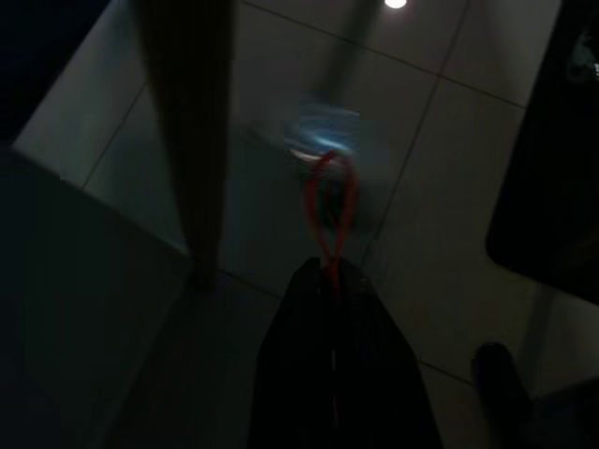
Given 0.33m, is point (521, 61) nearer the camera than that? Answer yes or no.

No.

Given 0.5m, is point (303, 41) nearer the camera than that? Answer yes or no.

No.

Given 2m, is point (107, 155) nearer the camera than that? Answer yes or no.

Yes.

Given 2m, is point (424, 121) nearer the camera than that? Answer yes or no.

Yes.

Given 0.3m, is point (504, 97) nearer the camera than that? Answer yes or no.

No.

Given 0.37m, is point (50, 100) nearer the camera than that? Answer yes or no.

No.

